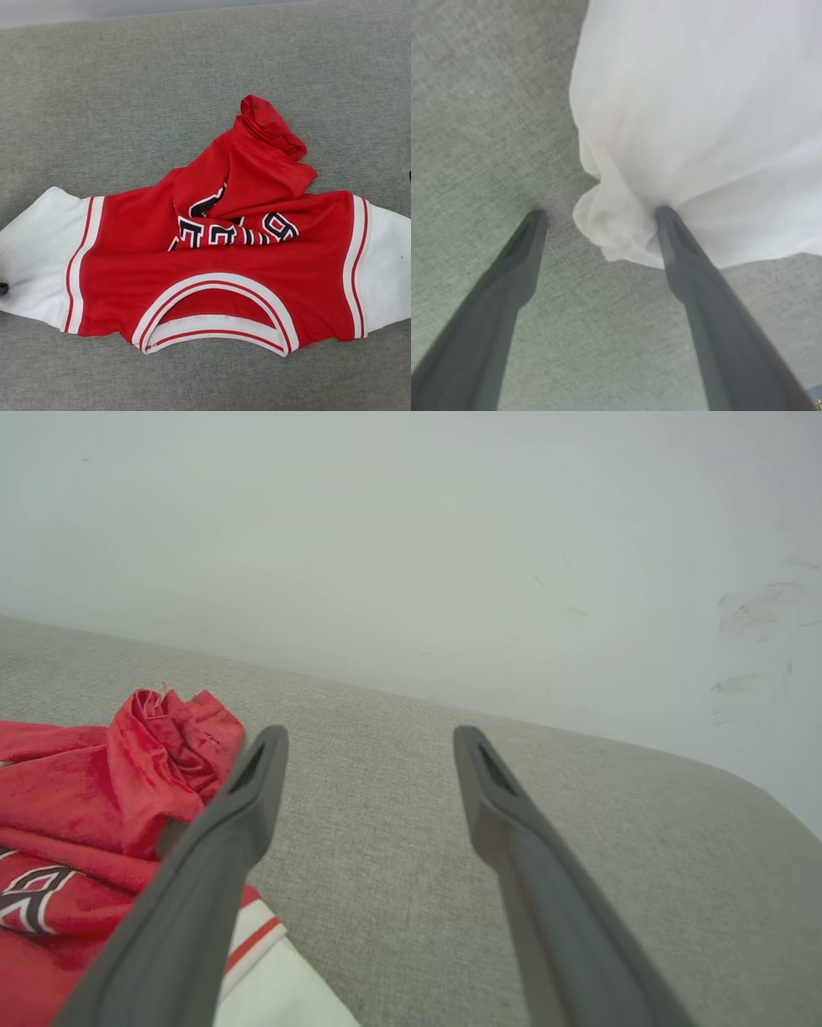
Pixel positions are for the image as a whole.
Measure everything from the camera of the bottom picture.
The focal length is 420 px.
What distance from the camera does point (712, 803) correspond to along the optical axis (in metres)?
0.36

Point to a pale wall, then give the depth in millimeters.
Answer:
[417,541], 500 millimeters

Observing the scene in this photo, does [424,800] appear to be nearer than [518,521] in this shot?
Yes

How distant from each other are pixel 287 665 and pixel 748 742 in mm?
630

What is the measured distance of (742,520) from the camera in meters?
0.46

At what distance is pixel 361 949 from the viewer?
7.42 inches

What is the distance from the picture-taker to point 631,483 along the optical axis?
0.45 meters

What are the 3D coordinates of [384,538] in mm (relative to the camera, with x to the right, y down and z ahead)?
(-32, -220, 503)

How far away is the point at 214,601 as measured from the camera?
1.865ft

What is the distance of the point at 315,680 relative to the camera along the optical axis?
41.3 centimetres

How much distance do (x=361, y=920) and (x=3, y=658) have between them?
1.309 feet

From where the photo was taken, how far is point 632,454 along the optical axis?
43.8 cm

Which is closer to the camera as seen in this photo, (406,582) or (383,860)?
(383,860)

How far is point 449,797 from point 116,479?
23.42 inches

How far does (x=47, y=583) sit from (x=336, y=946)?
29.25 inches

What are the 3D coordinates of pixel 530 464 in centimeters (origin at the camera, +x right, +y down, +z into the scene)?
(12.7, -27.1, 45.1)

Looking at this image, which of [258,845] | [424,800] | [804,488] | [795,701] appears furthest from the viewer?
[795,701]

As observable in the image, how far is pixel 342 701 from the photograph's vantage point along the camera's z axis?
1.242 ft
